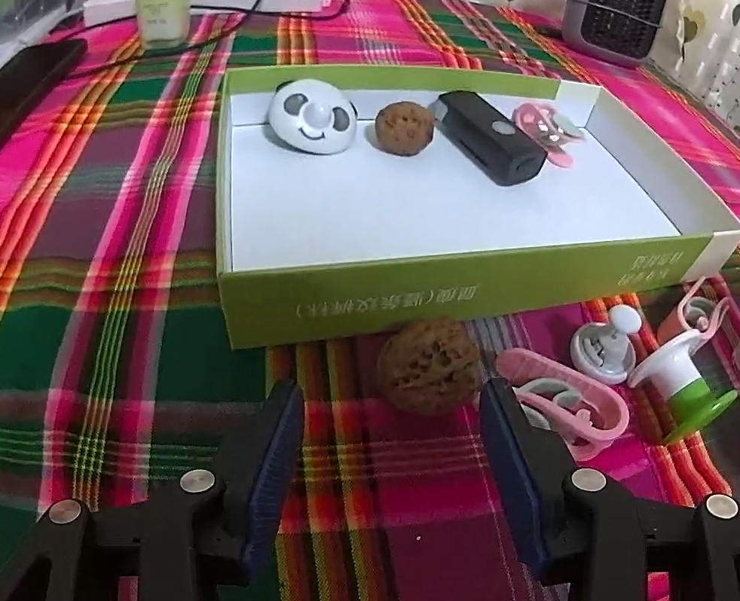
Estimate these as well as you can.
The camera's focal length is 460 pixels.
how far away is the black case at column 489, row 137 from the pink clip at column 545, row 125
[centimeters] Just the number.
5.4
So how far is the white-and-green stamp at column 680, row 385 from the panda toy at column 313, row 117? [centimeters] Just the number.
19.4
distance camera the panda toy at column 313, row 117
[centimeters] Just the number.
20.8
What's the camera depth reading for the walnut at column 405, row 125? [centimeters] Just the number.
21.4
What's the length of the vector from the walnut at column 405, row 125 to the green-and-white box lid at column 465, row 289? [centimeters] Just the number.
10.5
Determine the distance from the white knob at column 605, row 349 to the surface at column 353, row 288. [centimeters] Just the number.
8.9
